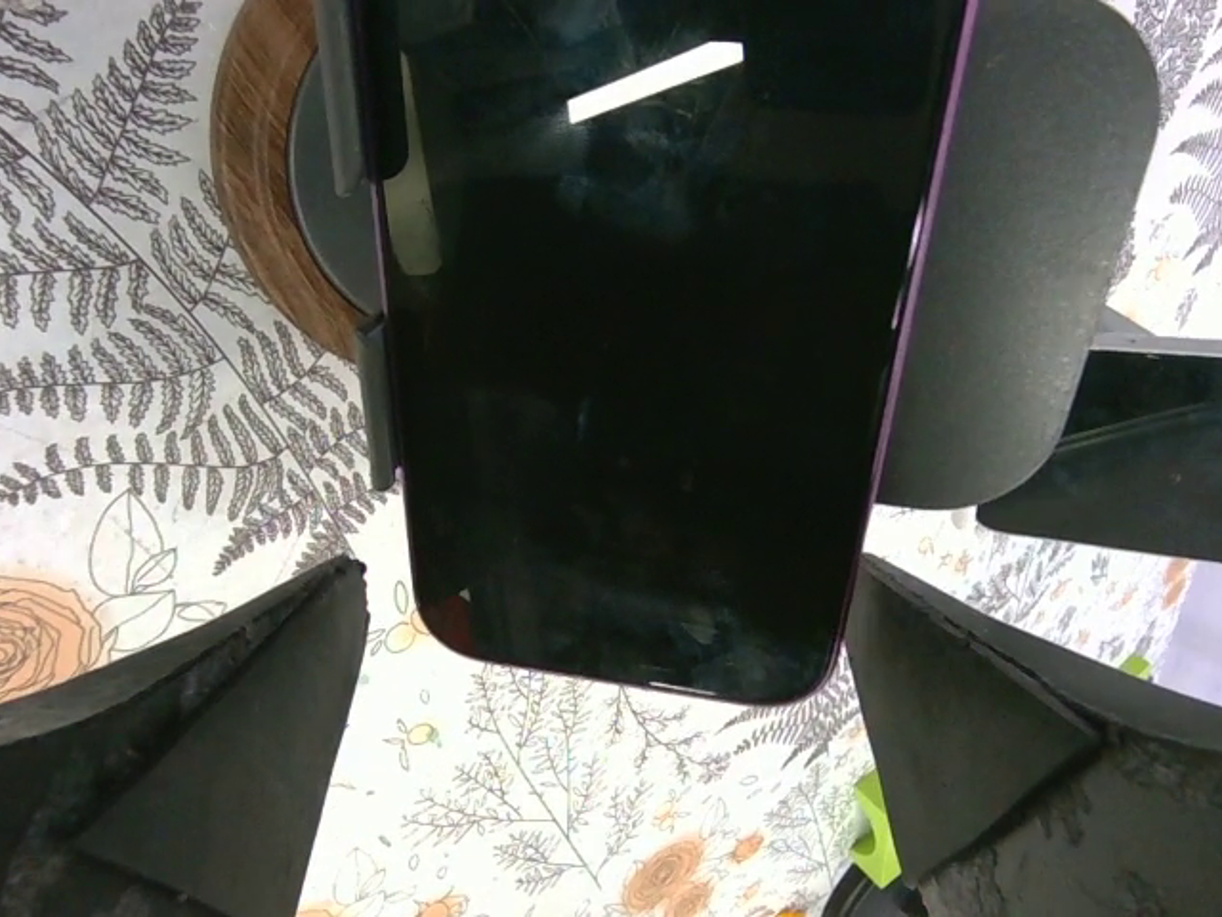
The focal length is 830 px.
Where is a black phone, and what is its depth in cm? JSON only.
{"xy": [655, 161], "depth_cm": 9.8}
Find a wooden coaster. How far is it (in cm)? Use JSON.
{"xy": [268, 48], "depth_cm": 14.3}
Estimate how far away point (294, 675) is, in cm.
11.5
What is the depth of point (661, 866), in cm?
36.6
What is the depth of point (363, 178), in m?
0.104
